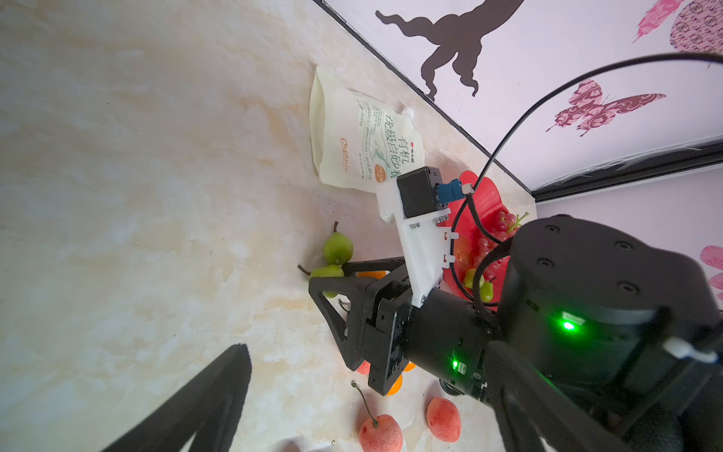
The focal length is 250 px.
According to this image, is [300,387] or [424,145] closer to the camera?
[300,387]

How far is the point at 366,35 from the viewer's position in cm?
41.3

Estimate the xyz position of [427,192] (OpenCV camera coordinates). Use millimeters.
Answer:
(44, -15, 178)

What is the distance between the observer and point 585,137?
2.034ft

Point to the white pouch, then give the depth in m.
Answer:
[363, 144], 0.331 m

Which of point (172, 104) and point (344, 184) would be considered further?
point (344, 184)

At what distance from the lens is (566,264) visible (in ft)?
0.379

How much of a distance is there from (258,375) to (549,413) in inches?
8.66

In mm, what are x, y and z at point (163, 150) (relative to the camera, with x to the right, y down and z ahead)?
(-162, -48, 201)

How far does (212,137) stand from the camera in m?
0.226

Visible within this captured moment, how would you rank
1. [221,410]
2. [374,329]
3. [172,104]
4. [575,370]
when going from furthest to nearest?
[172,104], [374,329], [575,370], [221,410]

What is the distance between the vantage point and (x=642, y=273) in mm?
107

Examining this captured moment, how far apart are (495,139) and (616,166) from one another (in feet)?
1.237

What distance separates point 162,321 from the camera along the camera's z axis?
0.182m

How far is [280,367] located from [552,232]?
0.232 metres

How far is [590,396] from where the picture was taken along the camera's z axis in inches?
4.83

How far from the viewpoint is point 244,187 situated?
0.236 metres

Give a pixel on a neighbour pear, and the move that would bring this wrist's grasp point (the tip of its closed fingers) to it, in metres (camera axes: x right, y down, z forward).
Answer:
(338, 249), offset (-0.027, -0.018, 0.166)

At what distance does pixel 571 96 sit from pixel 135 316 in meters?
0.738
